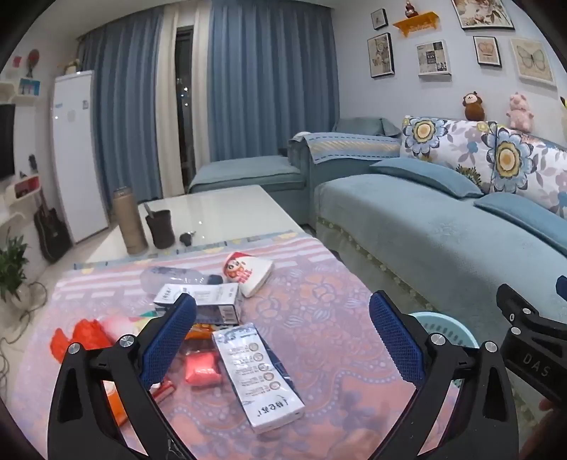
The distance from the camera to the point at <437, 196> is 0.7 metres.
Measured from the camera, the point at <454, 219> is 0.5 metres away.
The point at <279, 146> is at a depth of 2.2 metres.
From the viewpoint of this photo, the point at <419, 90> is 1.1 metres away.
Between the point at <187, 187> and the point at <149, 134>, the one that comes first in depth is the point at <149, 134>.
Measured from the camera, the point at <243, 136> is 2.1 metres away.
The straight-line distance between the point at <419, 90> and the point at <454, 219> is 1.3 metres.
